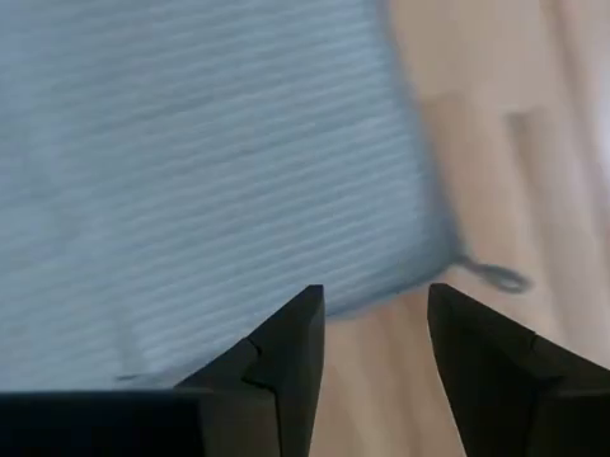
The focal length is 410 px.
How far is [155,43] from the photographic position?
0.194 metres

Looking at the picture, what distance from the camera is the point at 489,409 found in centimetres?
7.0

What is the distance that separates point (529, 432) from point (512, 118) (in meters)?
0.211

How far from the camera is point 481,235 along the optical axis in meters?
0.230

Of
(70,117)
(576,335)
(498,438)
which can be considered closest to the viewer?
(498,438)

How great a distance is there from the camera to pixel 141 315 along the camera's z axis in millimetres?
208

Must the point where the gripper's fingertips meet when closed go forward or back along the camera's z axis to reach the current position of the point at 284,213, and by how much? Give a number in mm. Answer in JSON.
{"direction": "forward", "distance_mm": 105}

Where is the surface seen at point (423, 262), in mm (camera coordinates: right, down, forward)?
(67, 19, 227)

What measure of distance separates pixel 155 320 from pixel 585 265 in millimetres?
252

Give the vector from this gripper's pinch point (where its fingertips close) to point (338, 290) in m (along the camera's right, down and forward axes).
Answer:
(-0.001, 0.014, 0.114)

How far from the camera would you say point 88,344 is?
0.205 meters

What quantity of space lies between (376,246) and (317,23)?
119 millimetres

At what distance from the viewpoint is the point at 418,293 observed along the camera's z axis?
8.99 inches

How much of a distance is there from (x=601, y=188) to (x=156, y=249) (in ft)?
0.854

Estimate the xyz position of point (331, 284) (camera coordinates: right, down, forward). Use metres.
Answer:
(0.014, 0.030, 0.220)

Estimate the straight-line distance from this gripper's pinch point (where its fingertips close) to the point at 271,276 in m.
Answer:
0.114

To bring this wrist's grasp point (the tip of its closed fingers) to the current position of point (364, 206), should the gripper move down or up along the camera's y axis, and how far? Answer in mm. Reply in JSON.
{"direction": "up", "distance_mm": 31}

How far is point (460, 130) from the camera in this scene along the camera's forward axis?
222 mm

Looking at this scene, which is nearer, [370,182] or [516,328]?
[516,328]

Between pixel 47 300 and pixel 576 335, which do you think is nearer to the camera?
pixel 47 300

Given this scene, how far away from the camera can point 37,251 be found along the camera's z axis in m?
0.198

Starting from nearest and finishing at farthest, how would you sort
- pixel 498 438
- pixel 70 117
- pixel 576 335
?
pixel 498 438 → pixel 70 117 → pixel 576 335

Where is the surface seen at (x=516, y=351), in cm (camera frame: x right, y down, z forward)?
(3.5, 2.0, 6.5)

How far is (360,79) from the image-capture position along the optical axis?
0.211 meters

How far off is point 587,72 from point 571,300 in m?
0.139

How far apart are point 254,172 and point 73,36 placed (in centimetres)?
9.8
